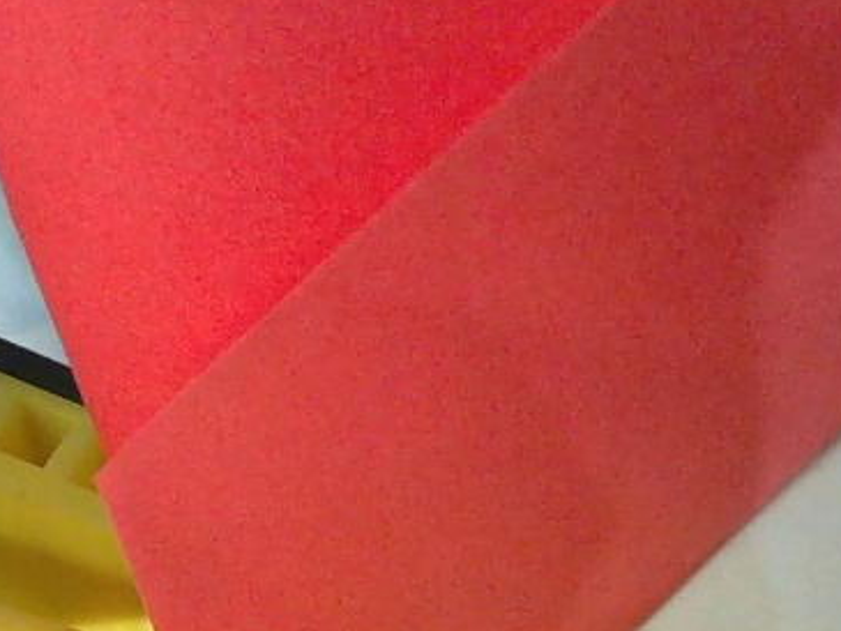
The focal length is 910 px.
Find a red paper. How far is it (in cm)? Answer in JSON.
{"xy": [597, 332], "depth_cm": 6.9}
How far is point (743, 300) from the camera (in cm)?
6.2
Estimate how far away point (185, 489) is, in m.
0.09
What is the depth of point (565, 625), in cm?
8.3
